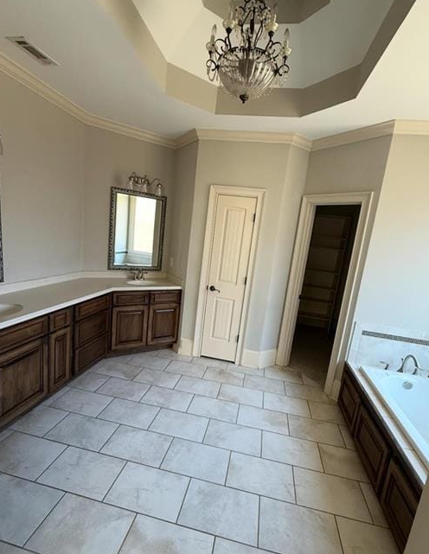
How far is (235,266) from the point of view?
3.43 m

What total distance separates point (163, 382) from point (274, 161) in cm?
266

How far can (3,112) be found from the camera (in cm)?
231

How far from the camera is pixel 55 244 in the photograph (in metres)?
3.06

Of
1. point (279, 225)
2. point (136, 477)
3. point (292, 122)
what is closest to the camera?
point (136, 477)

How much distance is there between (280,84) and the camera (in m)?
1.70

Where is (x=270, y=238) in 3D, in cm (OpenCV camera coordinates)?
(64, -44, 330)

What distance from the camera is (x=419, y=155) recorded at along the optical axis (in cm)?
247

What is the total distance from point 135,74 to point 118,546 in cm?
301

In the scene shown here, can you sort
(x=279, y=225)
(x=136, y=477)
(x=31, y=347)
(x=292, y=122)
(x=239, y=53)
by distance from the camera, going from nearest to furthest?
(x=239, y=53), (x=136, y=477), (x=31, y=347), (x=292, y=122), (x=279, y=225)

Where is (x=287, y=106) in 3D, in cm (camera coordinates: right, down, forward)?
(68, -157, 268)

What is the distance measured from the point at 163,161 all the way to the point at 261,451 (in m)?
3.42

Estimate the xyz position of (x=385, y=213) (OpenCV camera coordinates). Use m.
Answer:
(1.54, -0.57, 2.60)

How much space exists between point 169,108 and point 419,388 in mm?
3362

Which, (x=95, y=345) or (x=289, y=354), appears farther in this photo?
(x=289, y=354)

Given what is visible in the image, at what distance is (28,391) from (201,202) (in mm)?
2474

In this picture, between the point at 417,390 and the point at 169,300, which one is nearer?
the point at 417,390

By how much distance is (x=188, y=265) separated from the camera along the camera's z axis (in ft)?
11.6

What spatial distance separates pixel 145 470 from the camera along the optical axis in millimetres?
1921

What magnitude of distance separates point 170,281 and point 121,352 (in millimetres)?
1075

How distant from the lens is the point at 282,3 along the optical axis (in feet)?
6.98

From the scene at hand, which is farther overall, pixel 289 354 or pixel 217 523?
pixel 289 354

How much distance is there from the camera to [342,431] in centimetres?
253
